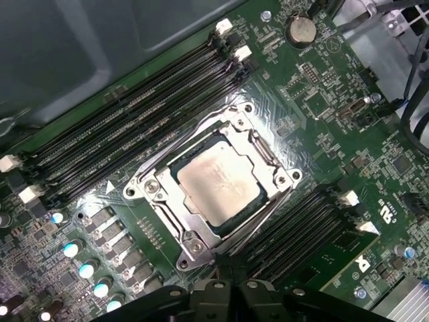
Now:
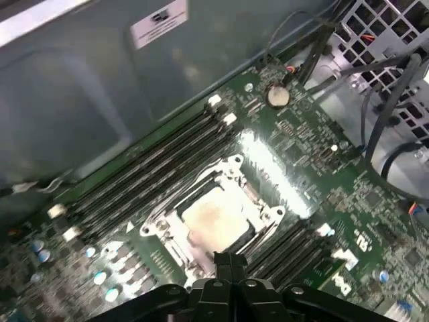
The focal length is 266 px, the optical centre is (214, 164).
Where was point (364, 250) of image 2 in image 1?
[388, 222]
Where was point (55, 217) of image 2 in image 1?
[8, 171]
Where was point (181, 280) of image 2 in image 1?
[175, 253]
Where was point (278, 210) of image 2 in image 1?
[295, 173]
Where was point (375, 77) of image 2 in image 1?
[420, 15]
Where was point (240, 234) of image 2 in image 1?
[249, 200]
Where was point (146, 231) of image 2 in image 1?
[131, 192]
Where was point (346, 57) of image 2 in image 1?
out of view
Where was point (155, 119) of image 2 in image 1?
[143, 48]
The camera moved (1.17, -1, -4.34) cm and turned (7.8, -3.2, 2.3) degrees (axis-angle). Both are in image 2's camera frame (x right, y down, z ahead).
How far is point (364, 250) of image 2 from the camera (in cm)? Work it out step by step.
In image 1: (388, 222)
Lens distortion: small
Corrected for the turn = (388, 222) rotated by (-7.8, 3.2, -2.3) degrees = (421, 257)
Shift in x = 421 − 364 = 57 px
Pixels from centre = 421 − 214 = 207 px
Depth = (focal length × move right − pixels from centre × move ahead) / shift = (266 × 1.17 − 207 × (-4.34)) / 57 = (311.22 − (-898.38)) / 57 = 1209.6 / 57 = 21.2 cm
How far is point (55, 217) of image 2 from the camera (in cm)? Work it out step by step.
In image 1: (8, 171)
Lens distortion: small
Corrected for the turn = (8, 171) rotated by (-7.8, 3.2, -2.3) degrees = (29, 214)
Shift in x = 29 − 55 = -26 px
Pixels from centre = 29 − 214 = -185 px
Depth = (focal length × move right − pixels from centre × move ahead) / shift = (266 × 1.17 − (-185) × (-4.34)) / (-26) = (311.22 − 802.9) / (-26) = -491.68 / (-26) = 18.9 cm
